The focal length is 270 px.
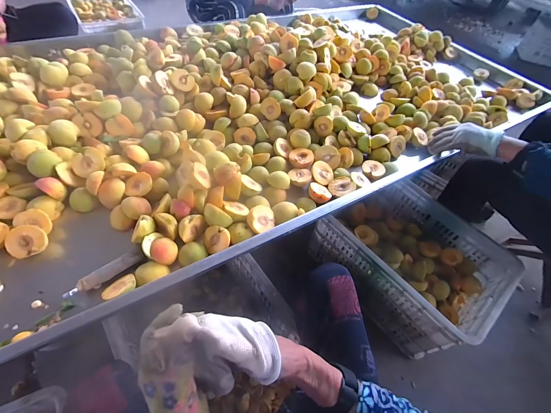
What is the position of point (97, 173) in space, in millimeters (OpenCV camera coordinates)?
(-397, -74, 594)

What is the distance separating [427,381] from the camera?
828 millimetres

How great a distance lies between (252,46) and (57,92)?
657 millimetres

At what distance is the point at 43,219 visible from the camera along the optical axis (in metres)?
0.555

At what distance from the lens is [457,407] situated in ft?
2.586

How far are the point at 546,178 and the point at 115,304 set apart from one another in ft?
3.331

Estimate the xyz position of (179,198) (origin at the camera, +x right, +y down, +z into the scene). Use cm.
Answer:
(-20.8, -1.7, 58.0)

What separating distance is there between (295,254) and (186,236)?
1.966 ft

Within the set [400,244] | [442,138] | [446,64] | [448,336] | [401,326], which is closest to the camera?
[448,336]

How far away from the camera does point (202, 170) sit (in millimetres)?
591

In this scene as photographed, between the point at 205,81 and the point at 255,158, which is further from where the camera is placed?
the point at 205,81

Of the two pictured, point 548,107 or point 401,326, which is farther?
point 548,107

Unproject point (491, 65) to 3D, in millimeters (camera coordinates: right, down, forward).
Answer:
(960, -626, 1182)

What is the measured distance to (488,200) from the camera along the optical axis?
0.832m

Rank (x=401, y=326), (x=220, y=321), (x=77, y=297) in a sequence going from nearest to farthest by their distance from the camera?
(x=220, y=321), (x=77, y=297), (x=401, y=326)

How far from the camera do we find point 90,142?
0.670 m

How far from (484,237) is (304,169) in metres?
0.613

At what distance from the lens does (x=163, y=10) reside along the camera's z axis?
225.1cm

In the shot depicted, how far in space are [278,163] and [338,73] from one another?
0.543m

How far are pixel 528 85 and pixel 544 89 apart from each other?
0.055 m

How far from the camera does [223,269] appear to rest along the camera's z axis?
36.62 inches

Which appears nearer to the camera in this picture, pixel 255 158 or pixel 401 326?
pixel 255 158

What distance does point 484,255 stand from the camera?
2.786 ft
